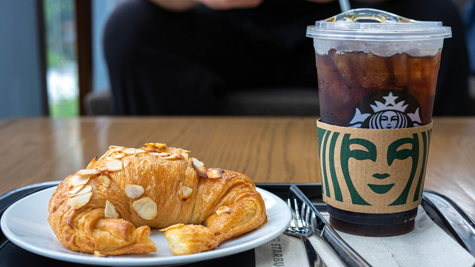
width check, the dark brown liquid @ (343, 100) vs 0.14 m: is it wider
Format: JSON
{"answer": false}
What's the actual width across the cardboard cup sleeve? I need it in metres. Format: JSON
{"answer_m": 0.073}
How long is the clear plastic lid from one end to the other? I need it in metres. Format: JSON
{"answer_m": 0.098}
Give an estimate of the overall length of the dark brown liquid @ (343, 100). I need it in metres. Format: JSON
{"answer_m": 0.124}
Work out how long the almond croissant is. I need it in metres. Format: JSON
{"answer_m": 0.141}
